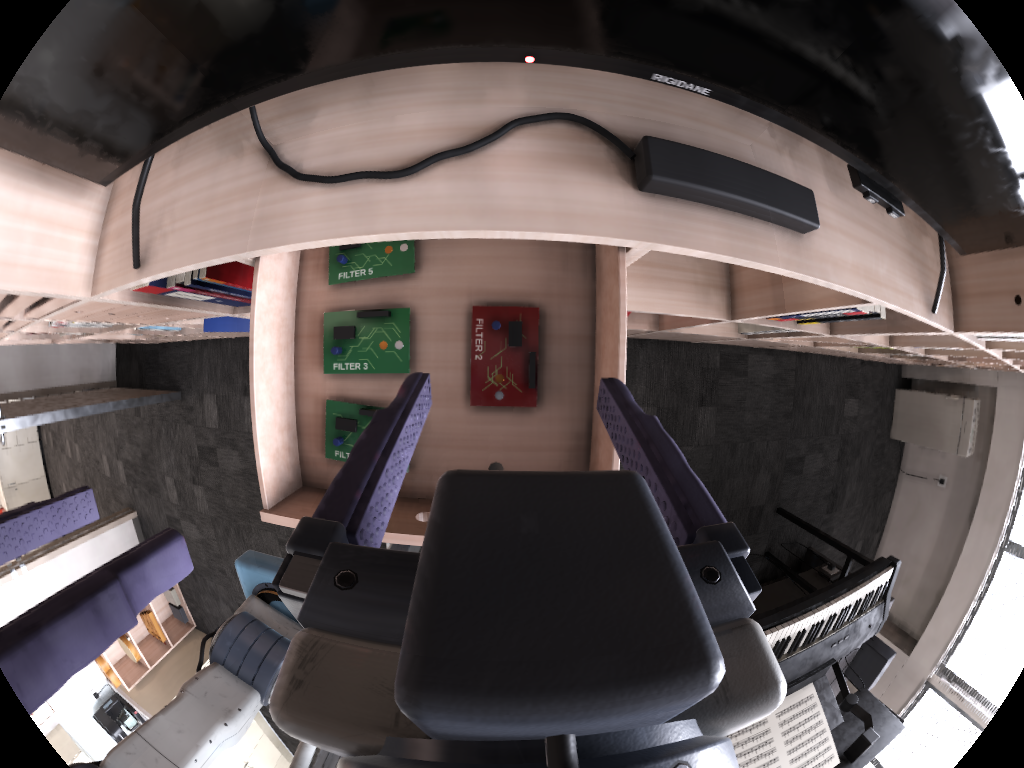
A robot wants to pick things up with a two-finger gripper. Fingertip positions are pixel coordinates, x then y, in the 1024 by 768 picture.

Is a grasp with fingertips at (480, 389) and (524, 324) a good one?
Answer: No

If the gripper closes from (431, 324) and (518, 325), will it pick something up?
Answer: No

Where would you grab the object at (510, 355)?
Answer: [[459, 356], [549, 357]]

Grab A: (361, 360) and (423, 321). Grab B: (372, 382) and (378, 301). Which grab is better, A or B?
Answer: B

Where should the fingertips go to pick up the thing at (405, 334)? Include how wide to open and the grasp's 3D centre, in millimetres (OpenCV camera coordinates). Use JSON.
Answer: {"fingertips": [[366, 383], [367, 300]], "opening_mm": 80, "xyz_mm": [-138, -40, 314]}

